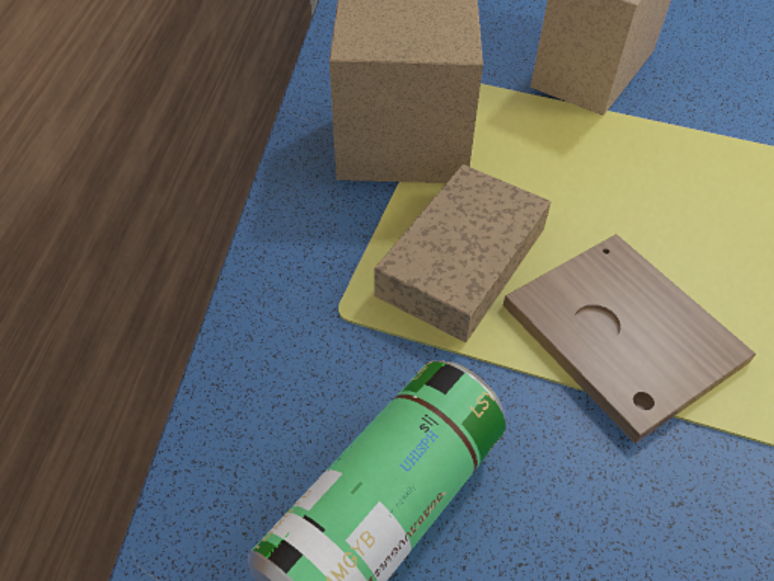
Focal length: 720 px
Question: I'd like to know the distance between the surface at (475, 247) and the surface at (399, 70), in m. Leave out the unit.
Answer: 0.116

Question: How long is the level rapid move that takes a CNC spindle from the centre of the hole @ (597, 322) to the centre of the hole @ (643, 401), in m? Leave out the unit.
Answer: 0.054

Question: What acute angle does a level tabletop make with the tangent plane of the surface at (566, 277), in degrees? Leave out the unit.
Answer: 0

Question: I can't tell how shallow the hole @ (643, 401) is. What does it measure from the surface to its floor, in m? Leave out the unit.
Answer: 0.007

